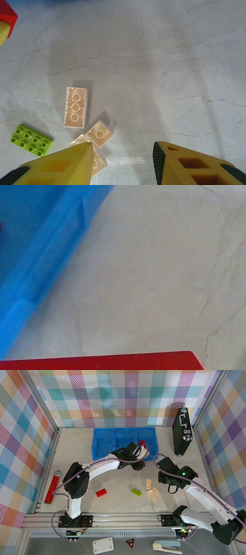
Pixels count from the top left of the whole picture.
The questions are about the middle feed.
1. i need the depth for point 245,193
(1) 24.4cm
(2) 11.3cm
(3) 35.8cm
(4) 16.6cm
1
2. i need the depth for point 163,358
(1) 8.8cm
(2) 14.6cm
1
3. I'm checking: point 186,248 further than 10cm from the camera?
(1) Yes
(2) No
1
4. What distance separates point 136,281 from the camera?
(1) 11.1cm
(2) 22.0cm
2
